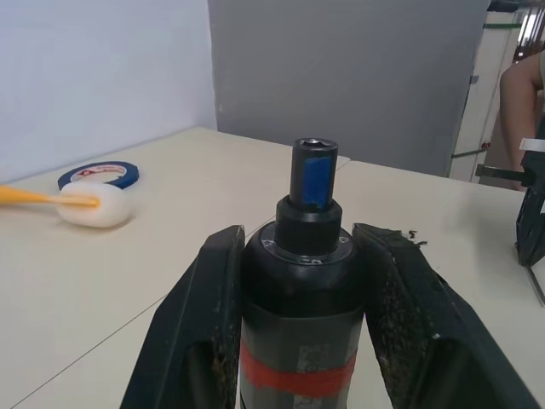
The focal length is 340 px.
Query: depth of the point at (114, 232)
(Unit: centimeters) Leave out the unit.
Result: 37.4
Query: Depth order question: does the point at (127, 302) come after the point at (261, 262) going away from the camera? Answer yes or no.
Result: yes
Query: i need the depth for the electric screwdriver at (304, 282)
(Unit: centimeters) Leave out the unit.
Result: 7.4
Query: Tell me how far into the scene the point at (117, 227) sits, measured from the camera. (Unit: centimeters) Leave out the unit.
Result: 38.3
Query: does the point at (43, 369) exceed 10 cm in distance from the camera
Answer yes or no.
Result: yes
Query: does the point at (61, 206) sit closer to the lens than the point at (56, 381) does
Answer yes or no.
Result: no
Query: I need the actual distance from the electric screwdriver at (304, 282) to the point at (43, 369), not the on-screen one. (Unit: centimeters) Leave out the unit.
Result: 23.6
